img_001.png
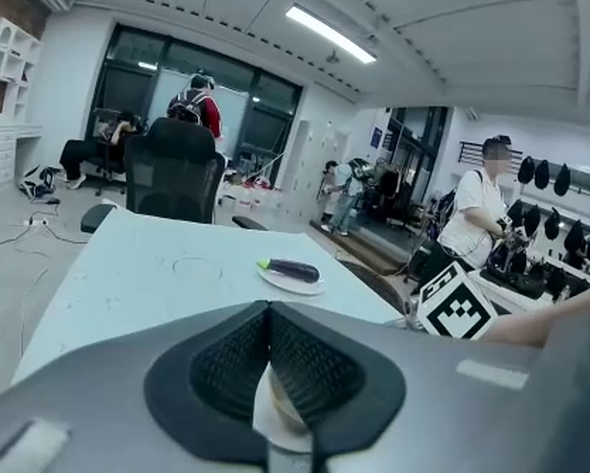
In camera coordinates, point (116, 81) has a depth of 2.04 metres.
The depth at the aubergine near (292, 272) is 0.53 metres.
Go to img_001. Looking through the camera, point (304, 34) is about 2.17 metres away.
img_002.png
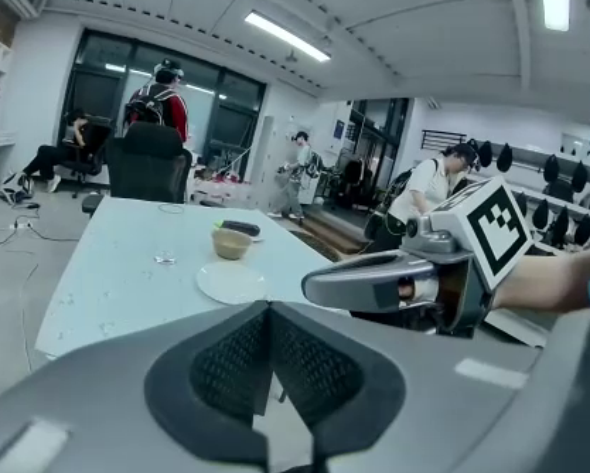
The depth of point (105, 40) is 1.66 metres.
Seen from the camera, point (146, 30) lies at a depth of 1.76 metres.
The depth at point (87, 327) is 0.21 metres.
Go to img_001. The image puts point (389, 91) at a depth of 3.18 metres.
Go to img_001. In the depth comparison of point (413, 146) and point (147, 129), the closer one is point (147, 129).
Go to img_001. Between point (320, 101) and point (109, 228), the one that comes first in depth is point (109, 228).
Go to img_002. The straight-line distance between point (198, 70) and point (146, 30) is 1.14 metres.
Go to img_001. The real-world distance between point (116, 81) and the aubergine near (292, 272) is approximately 3.91 metres.
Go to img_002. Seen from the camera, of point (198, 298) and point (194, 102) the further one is point (194, 102).
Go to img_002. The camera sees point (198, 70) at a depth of 2.78 metres.
